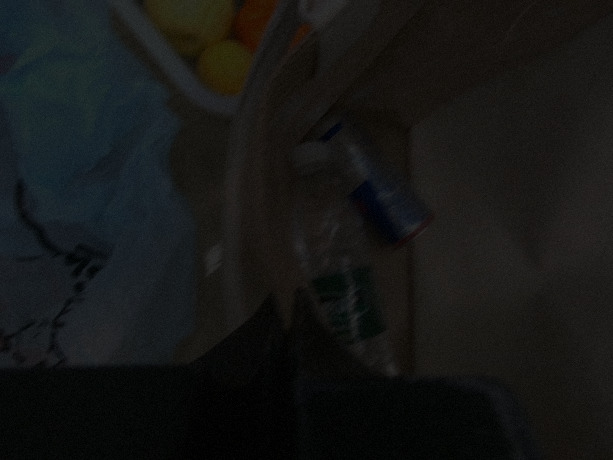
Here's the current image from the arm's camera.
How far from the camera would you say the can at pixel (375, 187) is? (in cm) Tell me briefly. 33.1 cm from the camera.
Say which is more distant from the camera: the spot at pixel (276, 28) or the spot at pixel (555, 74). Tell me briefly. the spot at pixel (555, 74)
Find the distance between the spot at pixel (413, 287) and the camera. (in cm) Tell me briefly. Close to 37.4 cm.
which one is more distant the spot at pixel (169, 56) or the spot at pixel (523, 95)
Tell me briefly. Probably the spot at pixel (523, 95).
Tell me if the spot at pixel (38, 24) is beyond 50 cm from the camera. no
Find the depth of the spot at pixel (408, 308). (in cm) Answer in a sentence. It's roughly 37.1 cm from the lens.
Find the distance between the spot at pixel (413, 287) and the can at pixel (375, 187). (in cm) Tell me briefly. Roughly 11.3 cm in a straight line.
